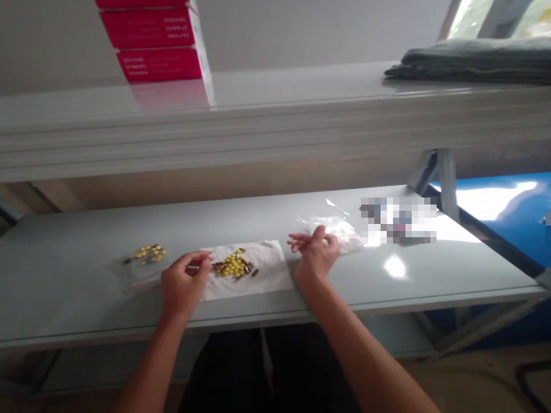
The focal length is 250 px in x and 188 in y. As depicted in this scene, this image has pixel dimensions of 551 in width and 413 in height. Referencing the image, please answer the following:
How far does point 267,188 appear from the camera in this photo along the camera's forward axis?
3.173ft

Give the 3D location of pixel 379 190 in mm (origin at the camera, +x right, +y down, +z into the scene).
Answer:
(293, -65, 730)

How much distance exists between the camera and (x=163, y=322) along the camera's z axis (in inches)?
15.29

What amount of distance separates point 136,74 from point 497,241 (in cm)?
77.1

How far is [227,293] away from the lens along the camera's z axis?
1.536ft

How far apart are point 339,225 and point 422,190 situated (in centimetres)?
34.3

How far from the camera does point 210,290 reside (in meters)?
0.47

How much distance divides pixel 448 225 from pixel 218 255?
522mm

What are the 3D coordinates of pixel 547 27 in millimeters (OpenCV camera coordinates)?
(362, -319, 313)

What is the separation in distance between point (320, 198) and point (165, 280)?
0.43 m

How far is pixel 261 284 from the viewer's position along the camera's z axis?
48.4cm

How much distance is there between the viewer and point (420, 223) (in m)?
0.61

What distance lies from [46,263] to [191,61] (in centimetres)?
62.0

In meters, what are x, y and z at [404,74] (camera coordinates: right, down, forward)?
(0.110, -0.150, 0.199)

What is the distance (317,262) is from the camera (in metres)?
0.45

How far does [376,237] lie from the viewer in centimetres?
57.9

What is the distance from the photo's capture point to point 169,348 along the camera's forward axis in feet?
1.24
